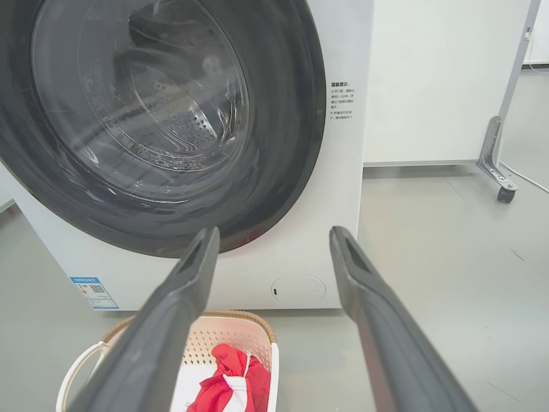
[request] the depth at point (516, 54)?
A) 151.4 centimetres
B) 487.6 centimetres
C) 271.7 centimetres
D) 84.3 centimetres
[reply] D) 84.3 centimetres
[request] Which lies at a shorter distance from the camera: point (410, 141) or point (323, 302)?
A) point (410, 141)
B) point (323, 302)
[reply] B) point (323, 302)
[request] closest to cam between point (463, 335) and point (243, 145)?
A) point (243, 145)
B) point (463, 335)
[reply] A) point (243, 145)
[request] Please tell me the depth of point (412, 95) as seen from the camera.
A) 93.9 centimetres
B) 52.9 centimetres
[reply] A) 93.9 centimetres
